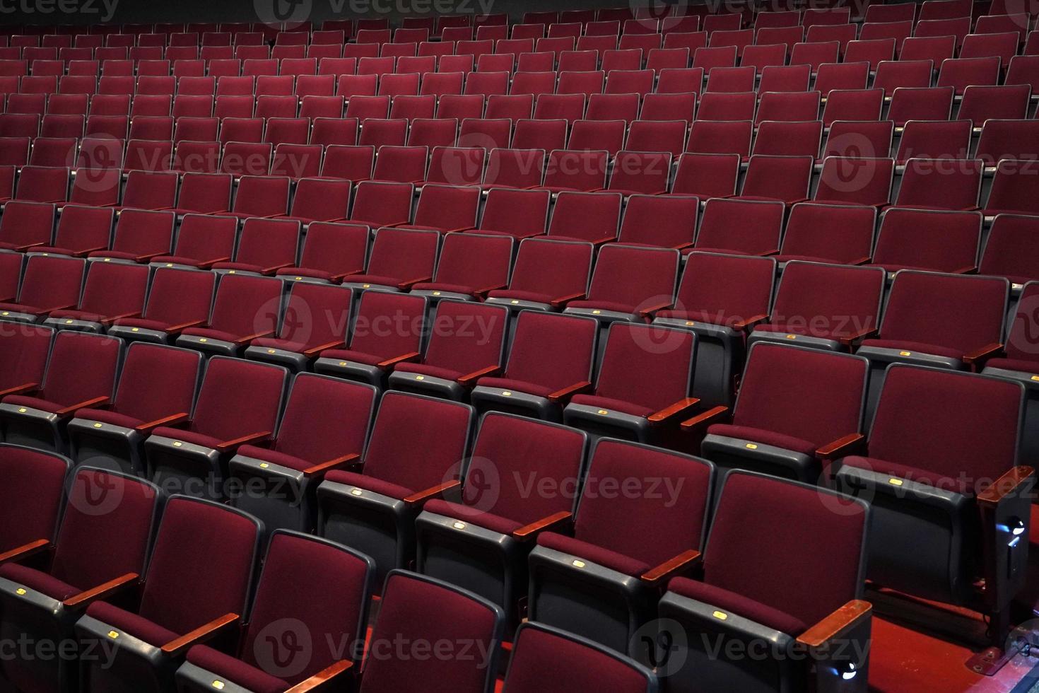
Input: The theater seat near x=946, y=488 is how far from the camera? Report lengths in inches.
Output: 172.2 in
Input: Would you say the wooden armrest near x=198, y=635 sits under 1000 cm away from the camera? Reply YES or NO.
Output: YES
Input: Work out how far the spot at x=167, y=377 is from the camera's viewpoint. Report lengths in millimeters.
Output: 5973 mm
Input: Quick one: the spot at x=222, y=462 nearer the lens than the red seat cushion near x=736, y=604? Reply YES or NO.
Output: NO
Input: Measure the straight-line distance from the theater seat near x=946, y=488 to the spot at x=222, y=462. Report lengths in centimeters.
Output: 271.8 cm
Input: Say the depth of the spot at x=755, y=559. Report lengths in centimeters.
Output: 424.4 cm
